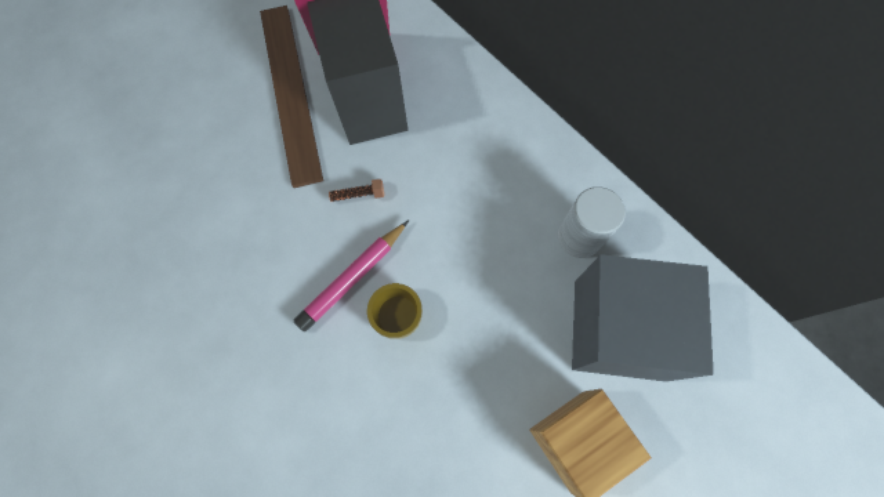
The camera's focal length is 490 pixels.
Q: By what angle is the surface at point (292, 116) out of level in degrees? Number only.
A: 0
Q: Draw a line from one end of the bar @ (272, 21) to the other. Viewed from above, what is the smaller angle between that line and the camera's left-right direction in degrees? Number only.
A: 75
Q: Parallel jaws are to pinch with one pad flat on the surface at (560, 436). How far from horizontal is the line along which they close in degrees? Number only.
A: 90
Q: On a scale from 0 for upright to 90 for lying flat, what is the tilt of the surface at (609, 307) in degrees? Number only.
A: 90
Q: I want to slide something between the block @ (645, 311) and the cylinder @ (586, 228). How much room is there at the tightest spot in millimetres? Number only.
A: 16
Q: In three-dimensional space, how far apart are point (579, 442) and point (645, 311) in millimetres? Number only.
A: 75
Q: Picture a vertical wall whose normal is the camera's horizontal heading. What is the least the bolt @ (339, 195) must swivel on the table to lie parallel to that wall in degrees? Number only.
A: 10
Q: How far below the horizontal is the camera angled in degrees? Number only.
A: 71
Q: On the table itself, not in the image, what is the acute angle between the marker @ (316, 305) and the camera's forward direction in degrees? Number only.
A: 46
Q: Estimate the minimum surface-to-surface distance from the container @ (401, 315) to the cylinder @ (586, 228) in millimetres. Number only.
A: 100
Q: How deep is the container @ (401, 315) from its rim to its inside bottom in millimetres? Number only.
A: 17
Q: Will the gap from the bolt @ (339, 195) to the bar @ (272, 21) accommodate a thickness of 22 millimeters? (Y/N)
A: N
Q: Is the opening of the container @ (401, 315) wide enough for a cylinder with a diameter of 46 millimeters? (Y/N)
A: N
